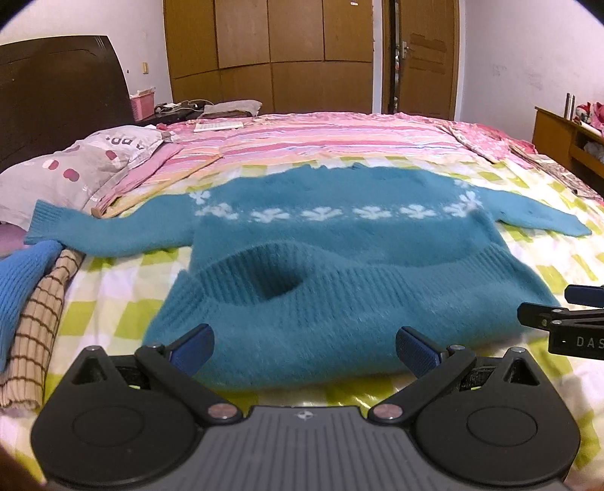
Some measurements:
> how far behind the point at (155,53), depth-wise, is the point at (398,58)? Report lengths in millimetres. Number only.
674
> What is the distance between the point at (398,58) and the point at (107,141), measured point to point? Report lengths in millimetres. Number only.
2697
> How far away from the viewer does the point at (302,135) sit? Report lengths in millimetres. Number only.
841
> Report the point-to-point distance between the point at (285,243) and the point at (133,383). Report lengths in millimetres. Number only.
193
> Out of the point at (441,86) and the point at (133,383), which is closer in?
point at (133,383)
> What's the length of the vector from the point at (441,86) to the point at (302,135)? Report lengths in millimetres. Number only.
2512
> Compare the depth of the point at (107,141) and the point at (285,243); which is closer to the camera?
point at (285,243)
